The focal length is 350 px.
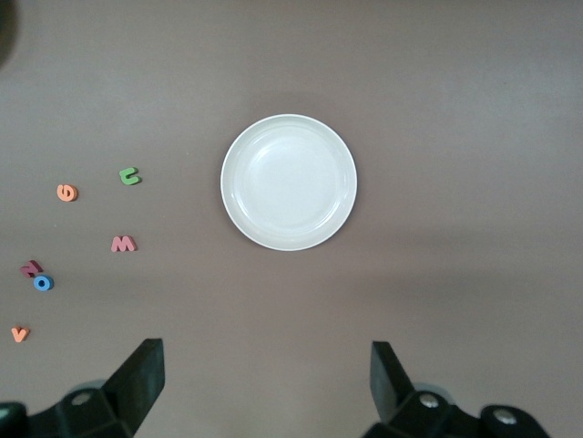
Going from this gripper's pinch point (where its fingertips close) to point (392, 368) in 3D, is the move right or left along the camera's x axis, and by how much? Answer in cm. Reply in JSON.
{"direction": "right", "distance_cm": 4.5}

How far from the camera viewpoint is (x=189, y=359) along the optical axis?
59.2 cm

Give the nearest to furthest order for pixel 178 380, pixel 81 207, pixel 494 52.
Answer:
1. pixel 494 52
2. pixel 81 207
3. pixel 178 380

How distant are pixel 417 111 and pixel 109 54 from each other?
45.6 centimetres

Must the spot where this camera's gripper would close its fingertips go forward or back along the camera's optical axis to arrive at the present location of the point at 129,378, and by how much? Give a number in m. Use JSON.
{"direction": "back", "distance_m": 0.046}

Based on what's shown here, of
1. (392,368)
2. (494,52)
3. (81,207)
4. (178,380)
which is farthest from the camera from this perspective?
(178,380)

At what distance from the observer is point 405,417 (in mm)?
98

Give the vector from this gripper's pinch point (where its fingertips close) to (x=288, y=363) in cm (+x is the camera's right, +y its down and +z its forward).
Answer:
(0.2, 18.1, 42.9)

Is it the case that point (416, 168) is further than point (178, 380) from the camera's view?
No

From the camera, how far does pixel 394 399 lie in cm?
11.4

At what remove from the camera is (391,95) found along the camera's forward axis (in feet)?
1.69

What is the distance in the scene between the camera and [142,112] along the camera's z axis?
1.701ft

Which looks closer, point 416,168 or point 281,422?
point 416,168

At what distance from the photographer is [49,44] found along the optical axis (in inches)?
19.74

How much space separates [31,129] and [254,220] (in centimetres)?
36.0

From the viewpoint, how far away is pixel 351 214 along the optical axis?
54.6 centimetres

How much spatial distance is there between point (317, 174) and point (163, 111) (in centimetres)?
24.6

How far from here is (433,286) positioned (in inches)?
22.29

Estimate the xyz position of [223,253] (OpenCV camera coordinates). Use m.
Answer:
(-0.111, 0.052, 0.558)

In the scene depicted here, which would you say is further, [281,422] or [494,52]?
[281,422]

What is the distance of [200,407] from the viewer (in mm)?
610

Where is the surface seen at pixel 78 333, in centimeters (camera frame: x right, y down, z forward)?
(-35.9, 18.9, 58.3)

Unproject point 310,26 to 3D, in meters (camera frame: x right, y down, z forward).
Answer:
(0.023, -0.276, 0.498)

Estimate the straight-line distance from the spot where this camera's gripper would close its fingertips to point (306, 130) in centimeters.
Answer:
39.7

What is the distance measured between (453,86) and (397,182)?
160mm

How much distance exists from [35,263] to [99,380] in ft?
0.74

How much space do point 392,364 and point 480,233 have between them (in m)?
0.50
